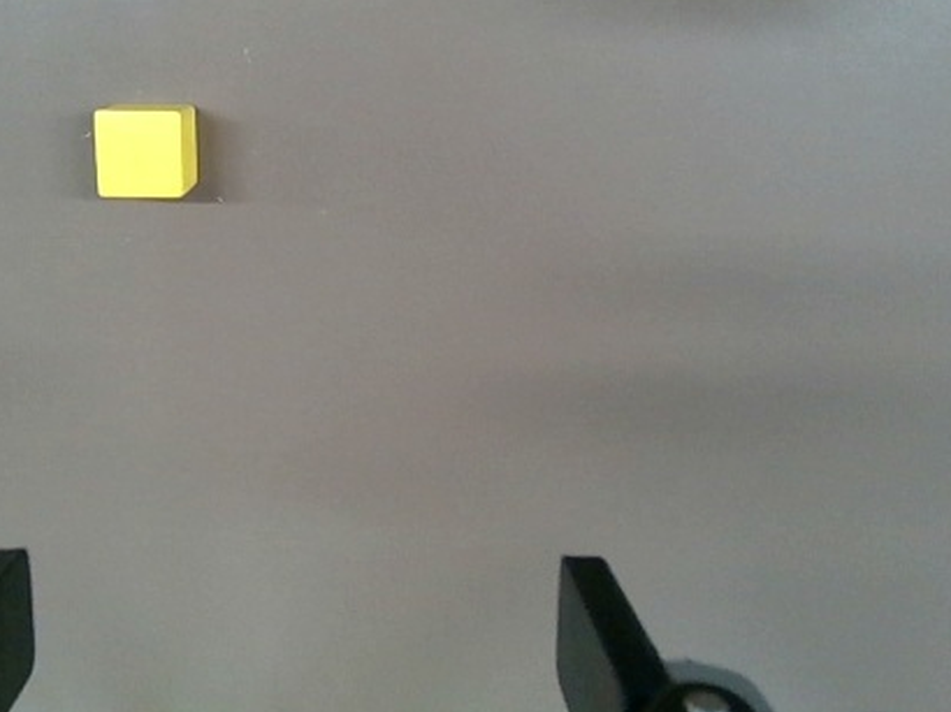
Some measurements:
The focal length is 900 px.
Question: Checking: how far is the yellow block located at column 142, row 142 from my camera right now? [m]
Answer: The yellow block located at column 142, row 142 is at a depth of 0.505m.

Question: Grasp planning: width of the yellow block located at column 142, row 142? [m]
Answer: A grasp on the yellow block located at column 142, row 142 requires a jaw opening of about 0.056m.

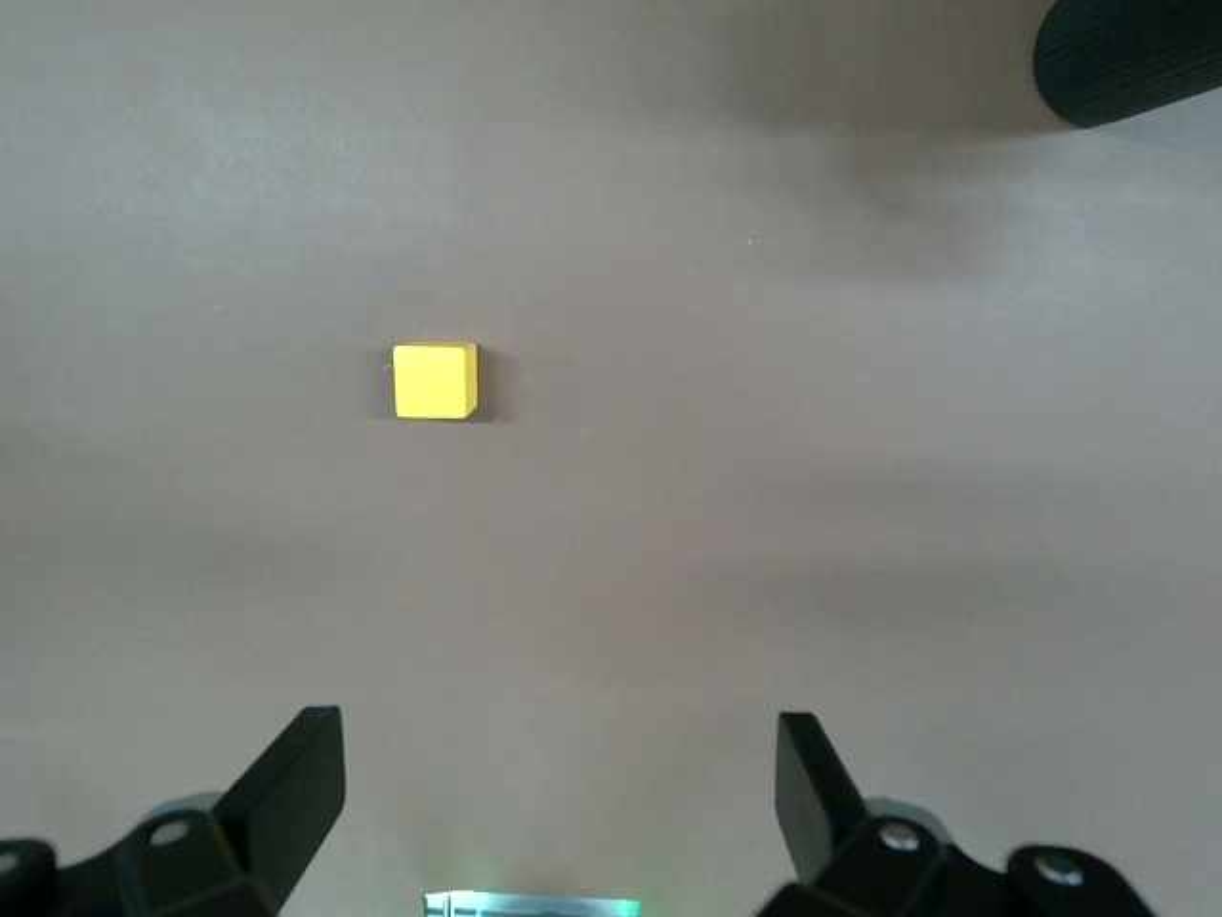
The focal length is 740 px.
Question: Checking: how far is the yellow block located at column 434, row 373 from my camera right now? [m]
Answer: The yellow block located at column 434, row 373 is at a depth of 0.506m.

